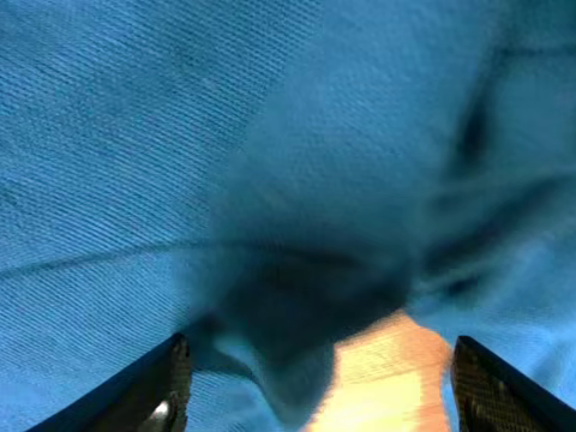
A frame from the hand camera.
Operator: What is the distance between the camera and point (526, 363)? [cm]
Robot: 17
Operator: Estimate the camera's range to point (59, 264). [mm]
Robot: 151
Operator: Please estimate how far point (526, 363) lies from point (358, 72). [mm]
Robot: 156
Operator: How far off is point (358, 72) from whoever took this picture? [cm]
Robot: 11
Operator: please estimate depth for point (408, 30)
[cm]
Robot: 10
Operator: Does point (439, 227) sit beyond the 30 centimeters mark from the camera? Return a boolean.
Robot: false
